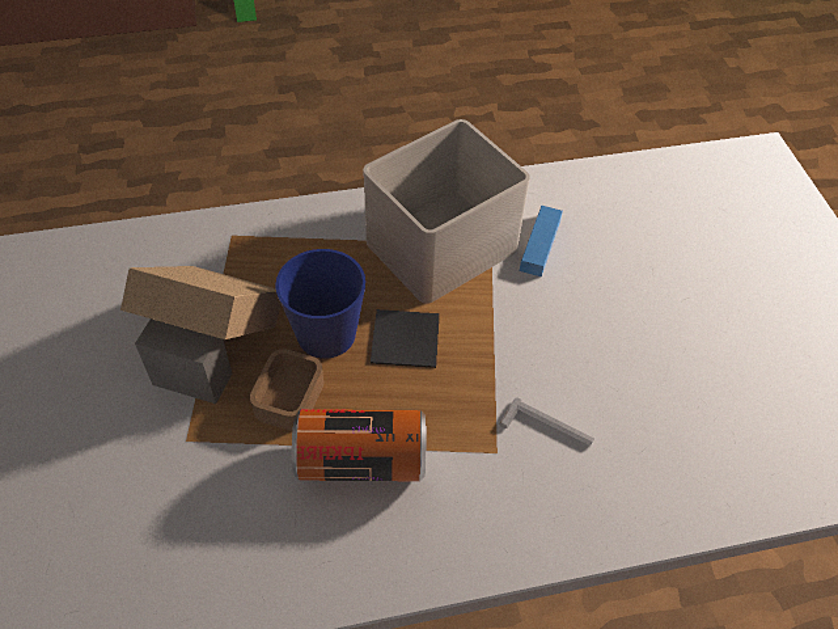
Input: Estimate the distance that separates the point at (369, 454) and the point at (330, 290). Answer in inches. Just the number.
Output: 8
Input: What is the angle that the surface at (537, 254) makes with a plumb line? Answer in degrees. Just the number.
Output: 90
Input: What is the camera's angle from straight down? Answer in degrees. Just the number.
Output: 37
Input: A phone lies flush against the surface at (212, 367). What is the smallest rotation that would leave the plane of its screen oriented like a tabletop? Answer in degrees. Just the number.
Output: 90
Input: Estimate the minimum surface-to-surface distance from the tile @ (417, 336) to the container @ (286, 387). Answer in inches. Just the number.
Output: 2
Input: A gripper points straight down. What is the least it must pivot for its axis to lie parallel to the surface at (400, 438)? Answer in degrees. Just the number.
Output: 74
